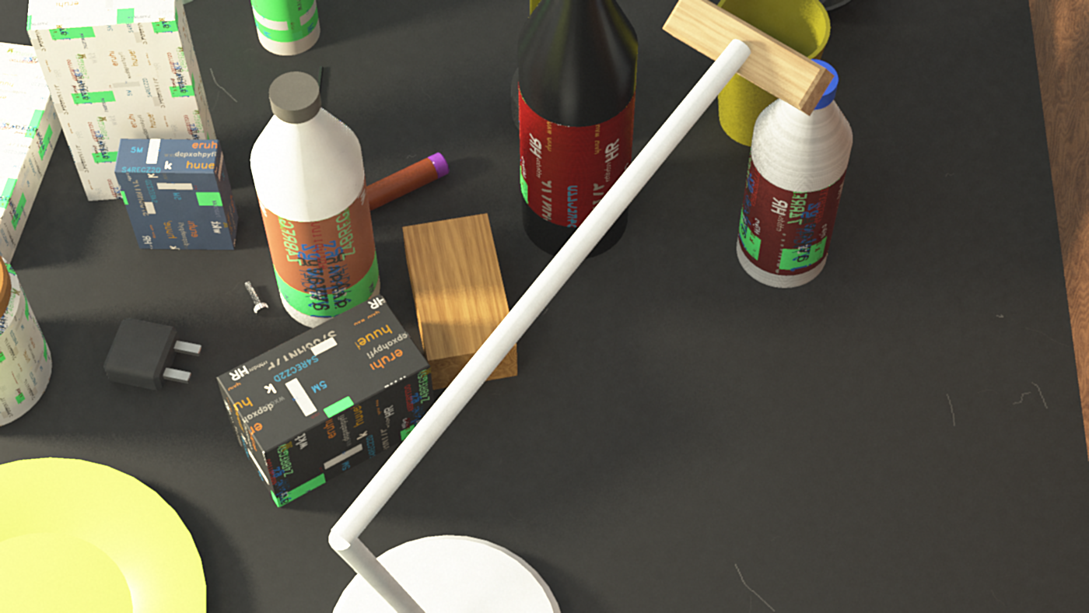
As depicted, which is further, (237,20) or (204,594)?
(237,20)

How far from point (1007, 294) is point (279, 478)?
0.52 m

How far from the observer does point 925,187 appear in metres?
1.32

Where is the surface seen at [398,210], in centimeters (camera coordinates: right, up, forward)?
(-10.5, 6.9, 131.4)

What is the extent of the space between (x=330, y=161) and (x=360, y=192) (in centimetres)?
4.4

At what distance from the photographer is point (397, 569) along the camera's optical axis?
1143 millimetres

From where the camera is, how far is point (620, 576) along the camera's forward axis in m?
1.16

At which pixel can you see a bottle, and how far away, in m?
(314, 204), 1.138 m

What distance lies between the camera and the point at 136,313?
126.7 cm

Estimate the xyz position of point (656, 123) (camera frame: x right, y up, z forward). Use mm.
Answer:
(83, 136, 1356)

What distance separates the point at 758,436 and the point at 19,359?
1.588ft

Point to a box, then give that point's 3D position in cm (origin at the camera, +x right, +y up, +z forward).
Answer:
[118,78], at (-28.2, 15.0, 121.1)

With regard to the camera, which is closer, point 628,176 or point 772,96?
point 628,176

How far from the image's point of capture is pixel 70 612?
114.3 centimetres

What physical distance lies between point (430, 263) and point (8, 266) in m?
0.28

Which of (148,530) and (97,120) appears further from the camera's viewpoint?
(97,120)

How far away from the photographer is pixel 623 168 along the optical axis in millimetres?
1229

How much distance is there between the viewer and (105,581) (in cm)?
115.5

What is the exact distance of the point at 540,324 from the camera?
1262 mm
